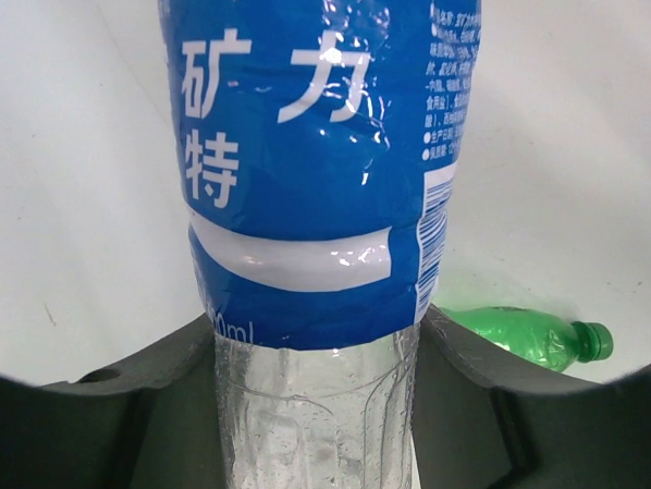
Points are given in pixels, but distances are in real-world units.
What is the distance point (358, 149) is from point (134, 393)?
0.051 meters

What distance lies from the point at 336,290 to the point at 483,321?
270 mm

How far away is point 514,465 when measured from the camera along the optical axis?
0.060 m

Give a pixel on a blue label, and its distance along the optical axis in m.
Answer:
(317, 167), 0.070 m

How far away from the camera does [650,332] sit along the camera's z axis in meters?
0.349

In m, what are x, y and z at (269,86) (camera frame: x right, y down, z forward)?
(-0.009, -0.025, 0.066)

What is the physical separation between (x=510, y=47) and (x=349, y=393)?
1.429ft

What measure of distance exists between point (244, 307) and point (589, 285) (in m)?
0.372

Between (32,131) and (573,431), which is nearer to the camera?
(573,431)

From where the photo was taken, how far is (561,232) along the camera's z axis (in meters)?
0.374

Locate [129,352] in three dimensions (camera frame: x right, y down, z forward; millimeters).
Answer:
(-182, 100, 393)

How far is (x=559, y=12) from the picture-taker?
0.420 metres

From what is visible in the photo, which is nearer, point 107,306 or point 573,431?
point 573,431

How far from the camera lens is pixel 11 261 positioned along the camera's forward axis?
426 millimetres

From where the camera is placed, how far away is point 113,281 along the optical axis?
1.345ft

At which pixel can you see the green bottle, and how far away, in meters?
[518, 333], 0.308 meters

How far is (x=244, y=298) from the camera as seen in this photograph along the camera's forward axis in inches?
3.17

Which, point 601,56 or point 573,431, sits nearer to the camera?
point 573,431

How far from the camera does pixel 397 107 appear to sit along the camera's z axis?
0.070 m
